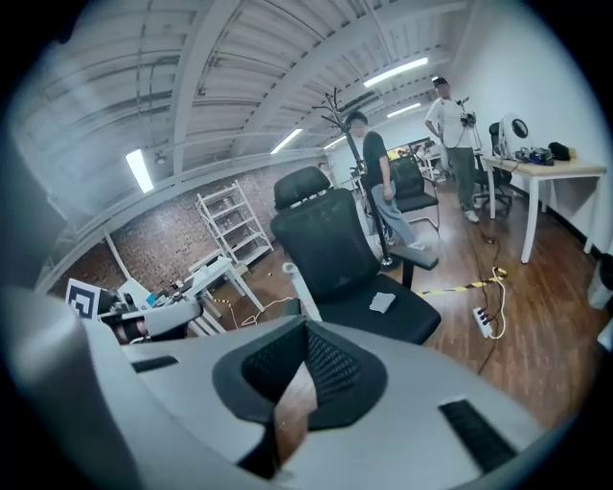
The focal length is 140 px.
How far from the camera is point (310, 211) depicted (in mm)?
799

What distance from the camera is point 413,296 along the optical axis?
0.537m

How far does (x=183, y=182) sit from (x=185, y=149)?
812 millimetres

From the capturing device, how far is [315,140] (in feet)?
15.846

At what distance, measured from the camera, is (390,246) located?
5.584ft

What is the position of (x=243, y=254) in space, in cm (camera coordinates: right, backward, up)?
(-164.2, -362.6, -28.6)

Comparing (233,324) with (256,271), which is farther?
(256,271)

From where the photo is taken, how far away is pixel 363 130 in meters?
1.186

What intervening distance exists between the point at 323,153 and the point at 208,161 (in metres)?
4.164

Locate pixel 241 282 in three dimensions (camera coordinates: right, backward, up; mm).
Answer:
(-709, -1489, -437)

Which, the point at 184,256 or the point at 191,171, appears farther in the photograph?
the point at 184,256

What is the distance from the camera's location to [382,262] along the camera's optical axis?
1469 millimetres

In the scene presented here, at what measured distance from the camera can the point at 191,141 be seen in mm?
2055

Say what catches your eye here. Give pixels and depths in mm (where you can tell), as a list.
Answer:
- handle (298, 290)
- chair (336, 257): 790 mm

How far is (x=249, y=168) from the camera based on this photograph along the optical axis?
380.5 centimetres

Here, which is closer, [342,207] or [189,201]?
[342,207]

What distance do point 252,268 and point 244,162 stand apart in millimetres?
2994

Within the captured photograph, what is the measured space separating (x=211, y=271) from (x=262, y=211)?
3126mm
